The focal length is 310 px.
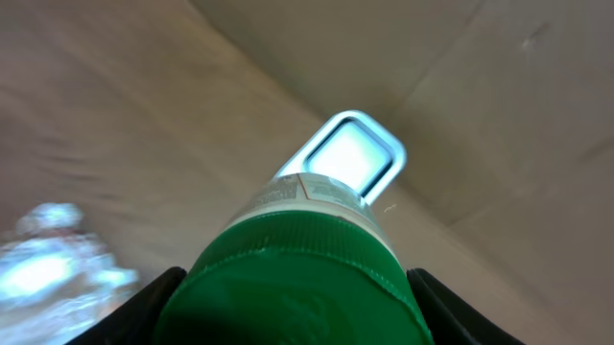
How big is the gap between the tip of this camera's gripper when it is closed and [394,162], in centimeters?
24.6

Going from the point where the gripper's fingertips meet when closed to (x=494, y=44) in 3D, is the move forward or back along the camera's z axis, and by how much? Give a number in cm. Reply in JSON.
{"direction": "forward", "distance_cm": 14.7}

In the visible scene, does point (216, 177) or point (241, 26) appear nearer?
point (216, 177)

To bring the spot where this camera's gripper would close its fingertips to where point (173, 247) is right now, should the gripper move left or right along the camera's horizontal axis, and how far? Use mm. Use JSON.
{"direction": "left", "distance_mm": 133}

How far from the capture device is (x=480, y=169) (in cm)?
32.4

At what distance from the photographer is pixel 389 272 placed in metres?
0.068

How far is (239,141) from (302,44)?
0.471ft

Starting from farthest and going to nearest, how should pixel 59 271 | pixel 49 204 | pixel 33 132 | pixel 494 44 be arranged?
pixel 33 132 → pixel 49 204 → pixel 59 271 → pixel 494 44

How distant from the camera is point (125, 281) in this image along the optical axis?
287mm

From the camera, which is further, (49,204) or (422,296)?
(49,204)

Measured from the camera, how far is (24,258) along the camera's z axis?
264mm

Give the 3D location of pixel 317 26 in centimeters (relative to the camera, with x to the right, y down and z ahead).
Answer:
(1.5, -16.5, 35.2)

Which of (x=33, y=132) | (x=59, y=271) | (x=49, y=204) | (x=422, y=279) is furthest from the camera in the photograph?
(x=33, y=132)

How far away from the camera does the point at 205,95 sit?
40.9 centimetres

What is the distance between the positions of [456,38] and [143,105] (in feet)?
1.143

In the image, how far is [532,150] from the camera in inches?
10.78

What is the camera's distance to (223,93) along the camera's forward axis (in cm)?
41.6

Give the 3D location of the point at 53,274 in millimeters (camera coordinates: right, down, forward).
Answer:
(-213, 88, 261)

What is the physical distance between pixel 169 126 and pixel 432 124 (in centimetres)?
30.2

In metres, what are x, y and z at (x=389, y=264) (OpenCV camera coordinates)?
(0.020, 0.022, 0.074)

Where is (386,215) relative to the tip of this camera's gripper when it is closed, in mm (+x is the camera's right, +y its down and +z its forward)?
(102, 20, 294)

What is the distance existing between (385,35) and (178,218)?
0.920 ft

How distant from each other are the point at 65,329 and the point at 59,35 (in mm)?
360

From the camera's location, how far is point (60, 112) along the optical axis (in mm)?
352

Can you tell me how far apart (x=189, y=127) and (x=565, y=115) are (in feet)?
1.220

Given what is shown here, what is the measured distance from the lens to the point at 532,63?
233 mm

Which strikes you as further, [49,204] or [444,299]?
[49,204]
